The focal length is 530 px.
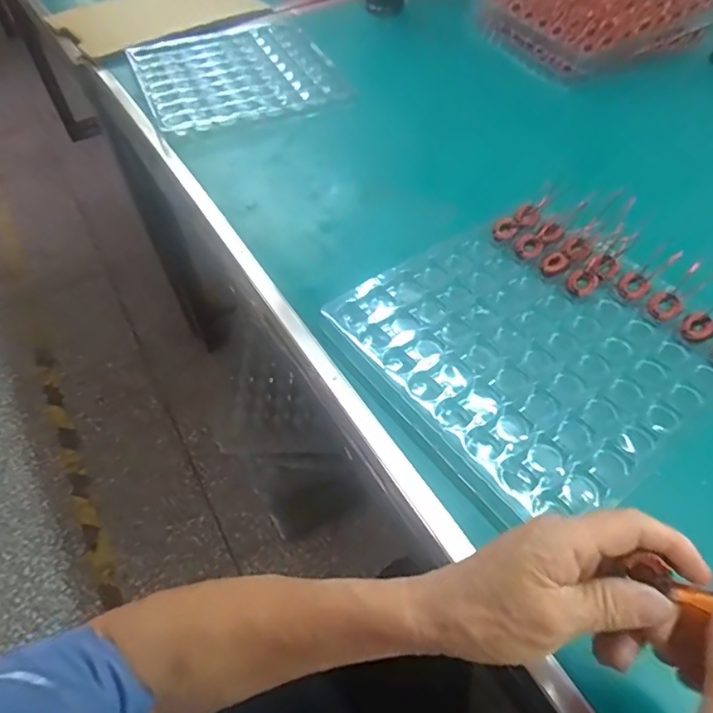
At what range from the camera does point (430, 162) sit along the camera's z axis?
2.238 ft

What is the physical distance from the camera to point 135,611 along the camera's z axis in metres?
0.331

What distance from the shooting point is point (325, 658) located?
0.306 m

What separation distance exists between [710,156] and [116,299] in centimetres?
140.5

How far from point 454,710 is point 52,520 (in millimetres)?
944

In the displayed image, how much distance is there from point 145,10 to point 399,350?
0.972 m

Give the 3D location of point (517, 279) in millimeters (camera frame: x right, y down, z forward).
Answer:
(161, -77, 525)

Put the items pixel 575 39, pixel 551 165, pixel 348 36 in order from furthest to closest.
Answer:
pixel 348 36, pixel 575 39, pixel 551 165

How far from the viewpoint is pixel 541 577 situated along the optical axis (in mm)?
255

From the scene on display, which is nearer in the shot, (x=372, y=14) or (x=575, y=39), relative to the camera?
(x=575, y=39)

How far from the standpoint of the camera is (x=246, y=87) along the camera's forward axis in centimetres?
77.4

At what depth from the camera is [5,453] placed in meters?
1.198

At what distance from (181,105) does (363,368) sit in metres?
0.515

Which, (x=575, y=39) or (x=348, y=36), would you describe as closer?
(x=575, y=39)

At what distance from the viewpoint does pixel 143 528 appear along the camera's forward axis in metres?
1.084

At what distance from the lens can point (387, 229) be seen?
583 mm

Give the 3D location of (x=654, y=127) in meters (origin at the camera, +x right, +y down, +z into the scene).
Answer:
(0.389, -0.299, 0.684)

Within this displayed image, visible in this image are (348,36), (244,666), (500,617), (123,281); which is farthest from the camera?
(123,281)

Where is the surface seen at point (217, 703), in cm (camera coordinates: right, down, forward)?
(-8.5, 21.2, 32.8)

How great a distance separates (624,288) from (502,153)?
0.942 ft

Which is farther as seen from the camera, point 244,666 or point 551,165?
point 551,165

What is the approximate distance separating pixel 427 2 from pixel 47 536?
1292 mm

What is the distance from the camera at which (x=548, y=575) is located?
0.839 feet
